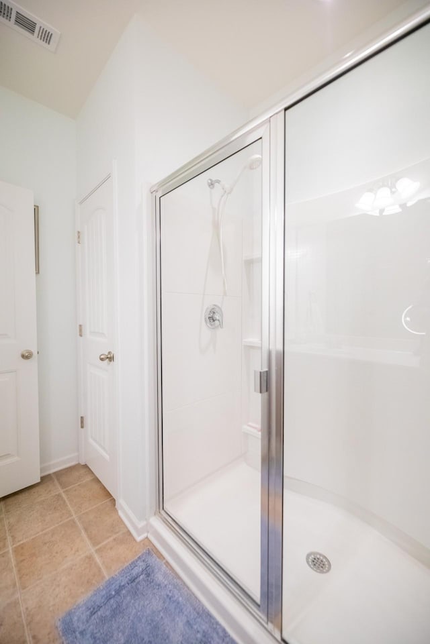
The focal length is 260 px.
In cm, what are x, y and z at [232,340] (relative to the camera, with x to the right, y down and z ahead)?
(12, 12, 172)

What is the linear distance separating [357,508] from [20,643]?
4.95 ft

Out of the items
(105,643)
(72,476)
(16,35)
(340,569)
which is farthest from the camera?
(72,476)

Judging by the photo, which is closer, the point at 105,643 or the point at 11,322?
the point at 105,643

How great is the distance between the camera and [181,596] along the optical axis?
1.04m

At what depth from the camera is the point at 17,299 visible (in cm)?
163

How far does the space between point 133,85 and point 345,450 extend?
2197mm

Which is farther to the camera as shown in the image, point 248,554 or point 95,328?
point 95,328

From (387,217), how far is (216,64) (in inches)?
53.6

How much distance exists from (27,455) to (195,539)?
48.8 inches

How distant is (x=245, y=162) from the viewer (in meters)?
1.12

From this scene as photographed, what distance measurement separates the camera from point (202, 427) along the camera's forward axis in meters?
1.58

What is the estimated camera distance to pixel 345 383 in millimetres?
1388

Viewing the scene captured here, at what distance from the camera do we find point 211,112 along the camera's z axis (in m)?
1.65

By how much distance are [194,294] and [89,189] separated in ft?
3.53

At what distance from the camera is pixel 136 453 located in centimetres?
134

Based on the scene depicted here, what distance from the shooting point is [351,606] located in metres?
0.96

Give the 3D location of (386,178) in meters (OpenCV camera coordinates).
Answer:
(0.86, -0.72, 1.28)

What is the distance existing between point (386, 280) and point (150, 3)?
1733 mm

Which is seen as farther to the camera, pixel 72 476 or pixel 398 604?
pixel 72 476

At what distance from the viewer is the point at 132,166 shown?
1.30 metres

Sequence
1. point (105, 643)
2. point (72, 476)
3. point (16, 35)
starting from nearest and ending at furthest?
point (105, 643) → point (16, 35) → point (72, 476)

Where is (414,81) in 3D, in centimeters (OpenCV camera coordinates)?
(92, -111, 118)
